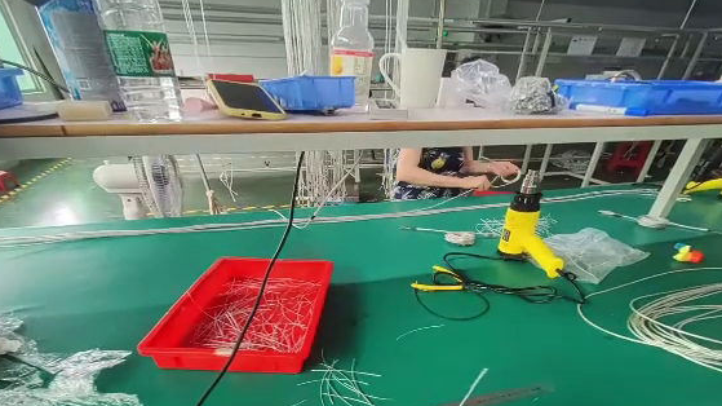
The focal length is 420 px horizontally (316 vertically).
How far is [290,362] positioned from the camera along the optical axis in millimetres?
588

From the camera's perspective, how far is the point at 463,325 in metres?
0.715

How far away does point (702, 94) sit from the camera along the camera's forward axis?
787 mm

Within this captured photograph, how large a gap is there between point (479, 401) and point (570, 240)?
770 millimetres

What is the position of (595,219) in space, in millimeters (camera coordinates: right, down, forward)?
(778, 75, 1392)

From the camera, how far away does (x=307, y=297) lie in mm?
805

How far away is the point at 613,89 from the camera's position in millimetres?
799

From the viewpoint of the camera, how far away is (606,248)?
108.4 cm

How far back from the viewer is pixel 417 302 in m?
0.798

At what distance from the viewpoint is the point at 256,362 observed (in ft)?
1.882

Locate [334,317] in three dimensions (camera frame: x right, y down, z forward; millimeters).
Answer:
(-52, 287, 757)

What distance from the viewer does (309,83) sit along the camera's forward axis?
0.610 m

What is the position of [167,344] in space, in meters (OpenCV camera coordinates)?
(-0.305, 0.289, 0.608)
